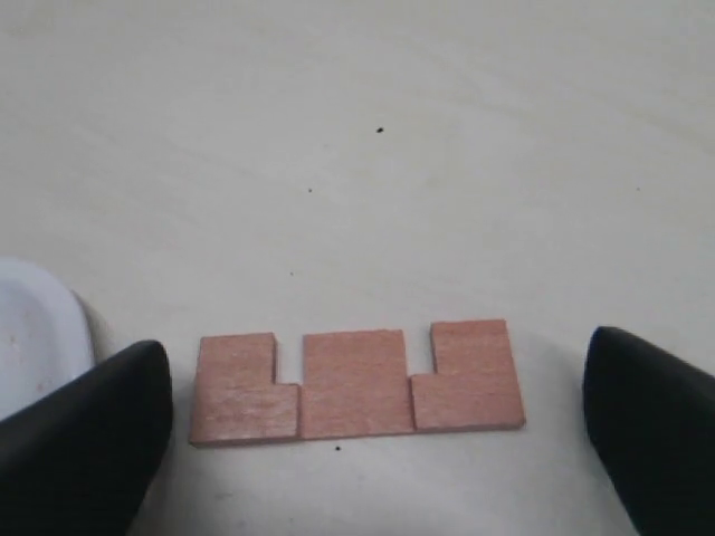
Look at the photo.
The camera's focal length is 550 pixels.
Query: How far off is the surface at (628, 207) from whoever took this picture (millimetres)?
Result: 159 millimetres
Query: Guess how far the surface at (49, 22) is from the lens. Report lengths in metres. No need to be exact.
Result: 0.21 metres
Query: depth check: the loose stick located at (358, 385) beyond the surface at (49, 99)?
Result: no
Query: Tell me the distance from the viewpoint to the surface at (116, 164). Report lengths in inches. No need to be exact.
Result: 7 inches
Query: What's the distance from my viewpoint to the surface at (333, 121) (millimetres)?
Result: 178 millimetres
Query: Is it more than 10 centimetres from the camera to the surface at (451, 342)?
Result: yes
